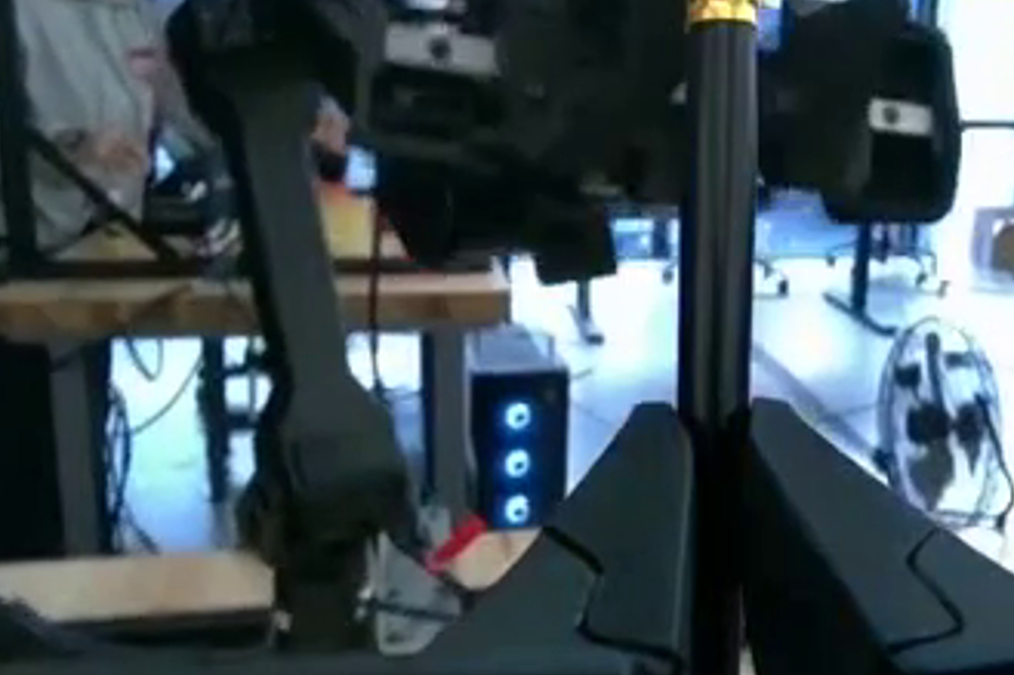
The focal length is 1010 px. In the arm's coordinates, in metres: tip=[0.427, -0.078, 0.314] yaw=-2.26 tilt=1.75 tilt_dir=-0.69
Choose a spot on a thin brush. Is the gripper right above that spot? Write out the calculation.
Thin brush: at (725, 20)
Going straight down, the gripper lands at: (730, 455)
Error right in the picture ≈ -0.001 m
Error up in the picture ≈ 0.004 m
Picture right, in the arm's axes = (cos(yaw), sin(yaw)) = (cos(-2.26), sin(-2.26)) = (-0.636, -0.772)
Picture up, in the arm's axes = (-sin(yaw), cos(yaw)) = (0.772, -0.636)
Move = error right × picture right + error up × picture up = -0.001 × (-0.636, -0.772) + 0.004 × (0.772, -0.636) = (0.004, -0.002) m
New position = tip + move = (0.427, -0.078) + (0.004, -0.002) = (0.431, -0.080) m
Distance to move = √(0.004² + (-0.002)²) = 0.004 m
Lined up (within 0.02 m)? 0.004 < 0.02, so yes
